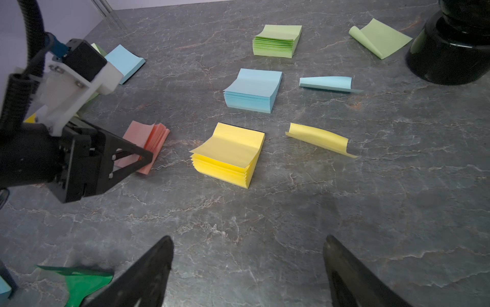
**To centre the thin light blue page at 334,83 in the photo, should the thin light blue page at 334,83 be slid right or left, as seen from the camera?
[A] left
[B] right**
[A]

**After a vertical flip of this frame, where would the thin green page at 378,36 appear: left or right?
[A] left
[B] right**
[B]

**Suppose the thin light blue page at 334,83 gets flicked horizontally so it leaves the picture as soon as possible. Does it go left or right?
[A] left
[B] right**
[B]

